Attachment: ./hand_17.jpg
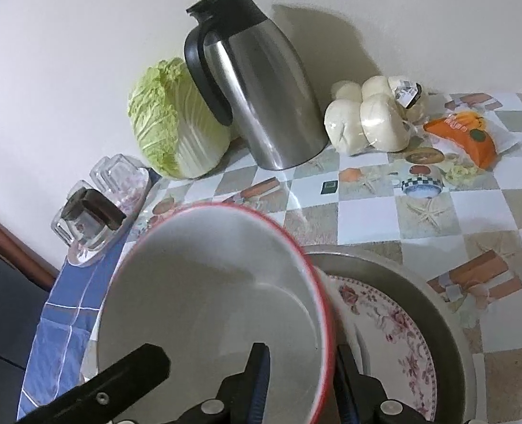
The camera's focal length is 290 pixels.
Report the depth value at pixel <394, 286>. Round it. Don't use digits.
Nineteen centimetres.

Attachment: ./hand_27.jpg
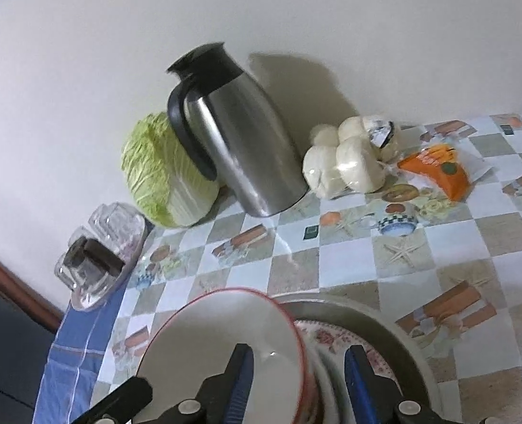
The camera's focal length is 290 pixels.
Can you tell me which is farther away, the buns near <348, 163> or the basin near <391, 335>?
The buns.

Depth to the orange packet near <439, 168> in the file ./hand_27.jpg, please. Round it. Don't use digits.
Thirty-two centimetres.

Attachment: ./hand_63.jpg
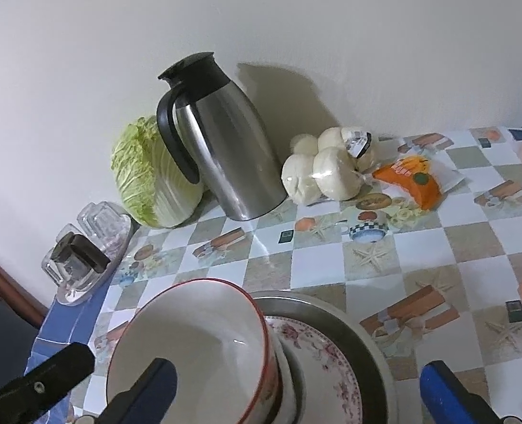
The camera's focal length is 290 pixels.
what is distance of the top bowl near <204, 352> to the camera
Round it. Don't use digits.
Nineteen centimetres.

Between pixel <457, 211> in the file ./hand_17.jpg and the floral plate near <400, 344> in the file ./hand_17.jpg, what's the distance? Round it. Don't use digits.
Seventeen centimetres.

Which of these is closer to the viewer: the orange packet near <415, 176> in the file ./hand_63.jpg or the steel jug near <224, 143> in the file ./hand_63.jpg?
The orange packet.

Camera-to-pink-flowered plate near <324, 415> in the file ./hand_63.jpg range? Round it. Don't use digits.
Nineteen centimetres.

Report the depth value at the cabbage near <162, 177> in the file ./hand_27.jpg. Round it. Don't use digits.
Forty-five centimetres.

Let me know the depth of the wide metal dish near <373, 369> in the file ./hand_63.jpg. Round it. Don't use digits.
Nineteen centimetres.

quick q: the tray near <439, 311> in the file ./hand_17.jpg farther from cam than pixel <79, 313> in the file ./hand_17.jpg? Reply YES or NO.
NO.

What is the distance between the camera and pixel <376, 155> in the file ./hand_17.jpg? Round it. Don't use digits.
Thirty-seven centimetres.

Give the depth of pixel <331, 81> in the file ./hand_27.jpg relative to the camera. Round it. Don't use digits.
Forty-five centimetres.

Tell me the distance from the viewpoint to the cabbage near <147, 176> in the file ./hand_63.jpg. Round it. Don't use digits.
Forty-seven centimetres.

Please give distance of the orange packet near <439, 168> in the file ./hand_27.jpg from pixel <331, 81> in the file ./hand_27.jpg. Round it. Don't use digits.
Twenty-three centimetres.

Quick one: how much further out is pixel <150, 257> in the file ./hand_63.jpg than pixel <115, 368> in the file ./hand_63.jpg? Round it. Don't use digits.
Thirty-seven centimetres.

